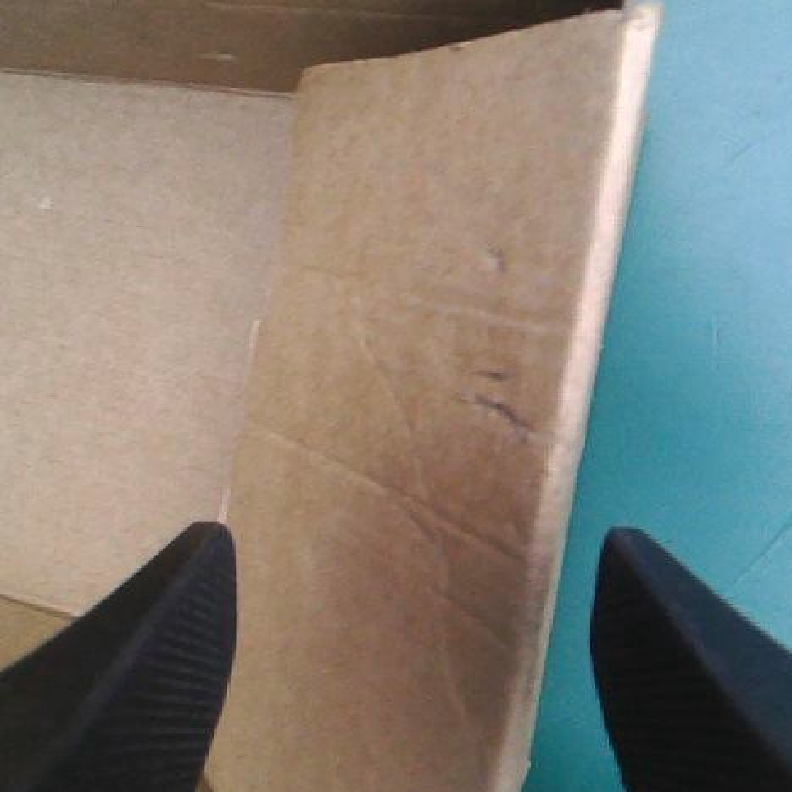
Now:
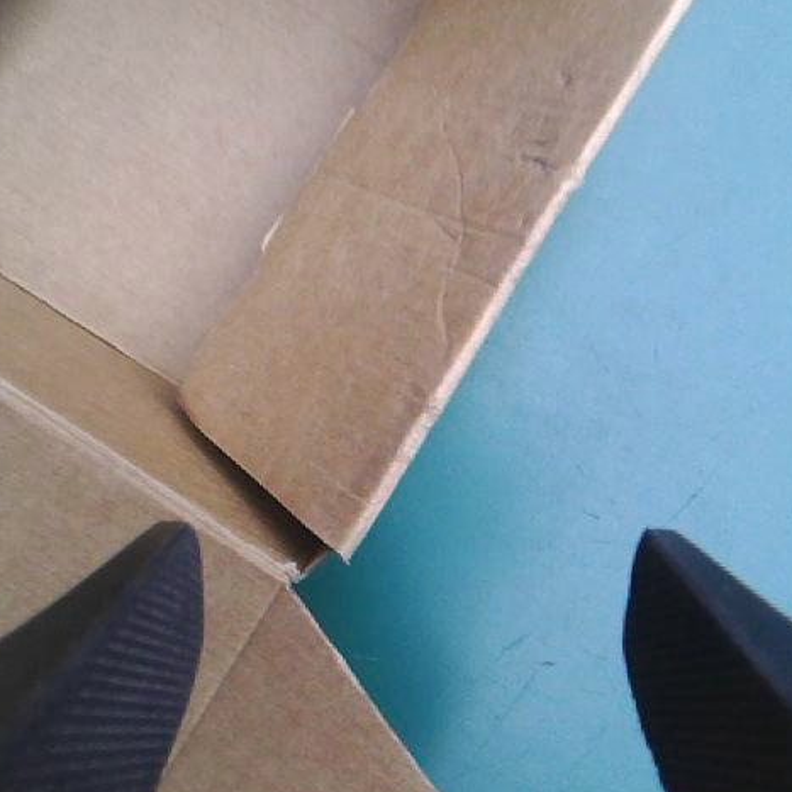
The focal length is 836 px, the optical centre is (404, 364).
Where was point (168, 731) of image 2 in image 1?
on the gripper
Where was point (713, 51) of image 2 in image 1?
out of view
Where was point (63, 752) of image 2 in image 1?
on the gripper
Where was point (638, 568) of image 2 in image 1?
on the gripper
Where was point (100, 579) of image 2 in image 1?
on the gripper
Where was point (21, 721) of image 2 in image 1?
on the gripper
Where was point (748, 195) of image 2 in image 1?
out of view
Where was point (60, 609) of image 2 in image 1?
on the gripper
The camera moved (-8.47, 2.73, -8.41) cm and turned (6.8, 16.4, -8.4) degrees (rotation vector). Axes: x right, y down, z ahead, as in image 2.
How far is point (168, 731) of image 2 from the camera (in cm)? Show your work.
Same point in image 1: it moves with the camera, so can't triangulate
Depth by eye ≈ 10.9 cm
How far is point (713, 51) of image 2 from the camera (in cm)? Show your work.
Same point in image 1: out of view, so can't triangulate
Depth by eye ≈ 32.4 cm
